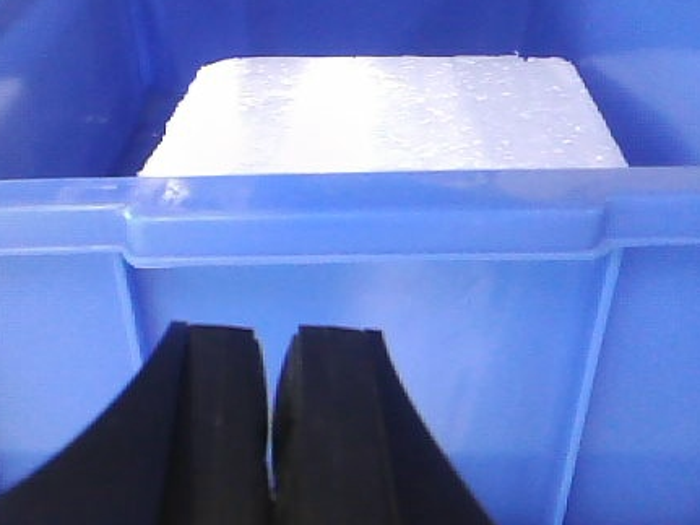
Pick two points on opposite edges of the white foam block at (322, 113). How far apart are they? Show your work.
True size ≈ 23.7 cm
Edges: (173, 117), (597, 108)
Apparent size = √((597 - 173)² + (117 - 108)²) = 424 px
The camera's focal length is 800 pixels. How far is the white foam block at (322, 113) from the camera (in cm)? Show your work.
Depth = focal length × true size / apparent size = 800 × 23.7 / 424 = 44.7 cm
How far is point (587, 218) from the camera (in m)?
0.20
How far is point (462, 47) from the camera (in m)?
0.65
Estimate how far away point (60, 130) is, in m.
0.46
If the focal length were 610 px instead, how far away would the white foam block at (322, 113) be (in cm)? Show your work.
Depth = focal length × true size / apparent size = 610 × 23.7 / 424 = 34.1 cm
